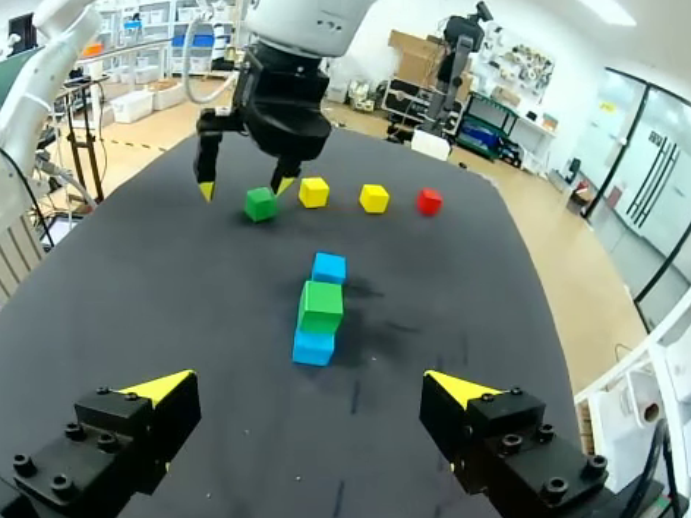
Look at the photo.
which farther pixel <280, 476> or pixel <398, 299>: pixel <398, 299>
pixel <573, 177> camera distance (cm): 345.9
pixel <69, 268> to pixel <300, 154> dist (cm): 28.6
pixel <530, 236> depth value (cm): 226.3
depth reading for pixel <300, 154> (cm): 24.6
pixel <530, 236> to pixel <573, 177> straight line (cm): 232.8
